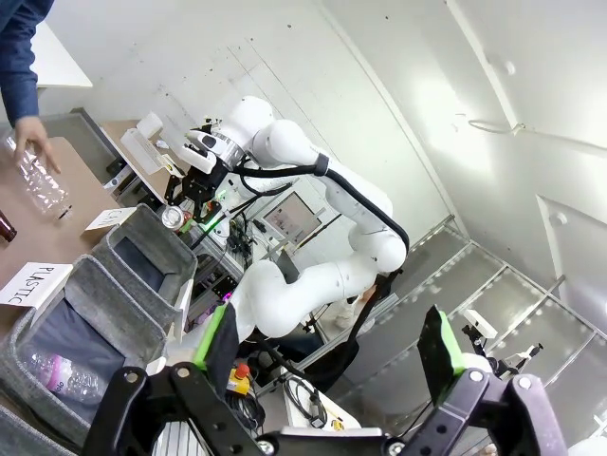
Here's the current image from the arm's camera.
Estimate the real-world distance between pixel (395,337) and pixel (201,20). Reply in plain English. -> Taking depth into account, pixel (395,337) and pixel (201,20) are 365.5 centimeters apart.
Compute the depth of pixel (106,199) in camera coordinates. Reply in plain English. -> The camera sees pixel (106,199) at a depth of 87.6 centimeters.
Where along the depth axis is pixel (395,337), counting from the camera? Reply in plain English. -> Pixel (395,337) lies at roughly 309.9 centimeters from the camera.
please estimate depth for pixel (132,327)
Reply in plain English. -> From where the picture was taken, pixel (132,327) is about 57.6 centimeters away.
